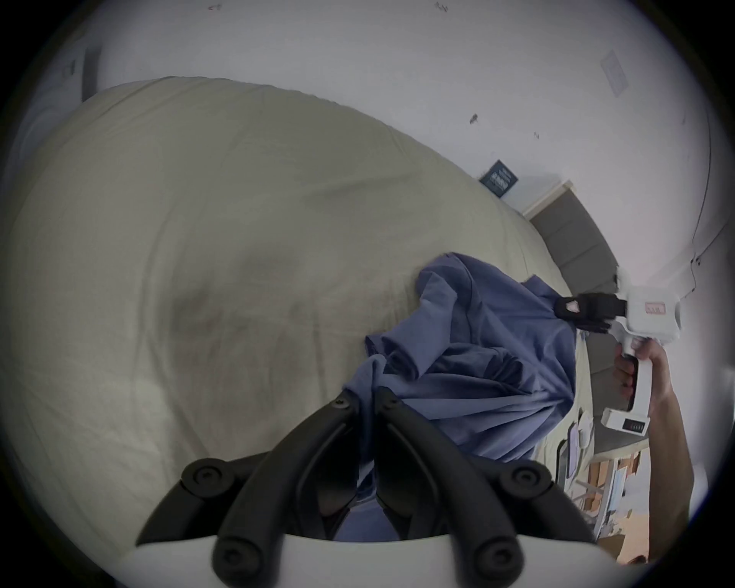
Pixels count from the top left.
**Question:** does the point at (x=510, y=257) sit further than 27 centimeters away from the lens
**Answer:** yep

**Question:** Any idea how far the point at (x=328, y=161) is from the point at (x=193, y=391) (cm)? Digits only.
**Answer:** 32.6

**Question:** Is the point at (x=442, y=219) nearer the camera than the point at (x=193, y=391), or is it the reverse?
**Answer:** point at (x=193, y=391)

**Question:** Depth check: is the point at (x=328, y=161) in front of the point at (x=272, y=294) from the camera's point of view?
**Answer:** nope

